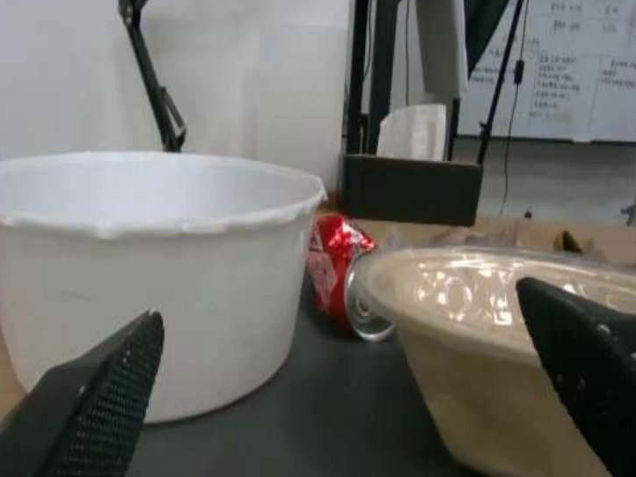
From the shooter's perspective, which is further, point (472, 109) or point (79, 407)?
point (472, 109)

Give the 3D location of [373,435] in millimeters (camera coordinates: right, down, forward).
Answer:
(31, 82, 233)

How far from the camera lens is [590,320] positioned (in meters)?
0.09

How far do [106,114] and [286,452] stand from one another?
2.387 ft

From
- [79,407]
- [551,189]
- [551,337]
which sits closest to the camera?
[79,407]

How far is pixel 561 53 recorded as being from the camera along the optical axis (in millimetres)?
2534

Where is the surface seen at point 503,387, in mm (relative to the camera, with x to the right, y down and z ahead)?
(76, 46, 176)

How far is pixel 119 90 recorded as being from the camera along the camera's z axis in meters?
0.78

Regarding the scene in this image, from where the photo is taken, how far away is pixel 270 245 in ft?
0.74

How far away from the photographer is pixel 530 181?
9.702 ft

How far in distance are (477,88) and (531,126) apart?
38.6 centimetres

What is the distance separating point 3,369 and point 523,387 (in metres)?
0.30

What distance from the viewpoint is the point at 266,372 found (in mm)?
259

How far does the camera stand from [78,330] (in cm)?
19.8

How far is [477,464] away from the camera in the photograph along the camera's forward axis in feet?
0.67

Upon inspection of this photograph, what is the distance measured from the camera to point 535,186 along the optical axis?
9.724 feet

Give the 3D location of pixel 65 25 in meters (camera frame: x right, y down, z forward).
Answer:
(-0.447, -0.283, 0.754)

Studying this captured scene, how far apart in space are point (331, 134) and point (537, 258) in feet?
1.66

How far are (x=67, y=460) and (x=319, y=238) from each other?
0.35m

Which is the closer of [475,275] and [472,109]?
[475,275]

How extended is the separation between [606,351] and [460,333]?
8.6 cm

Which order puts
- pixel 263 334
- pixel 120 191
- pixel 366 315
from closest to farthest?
pixel 263 334 → pixel 366 315 → pixel 120 191

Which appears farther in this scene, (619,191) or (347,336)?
(619,191)
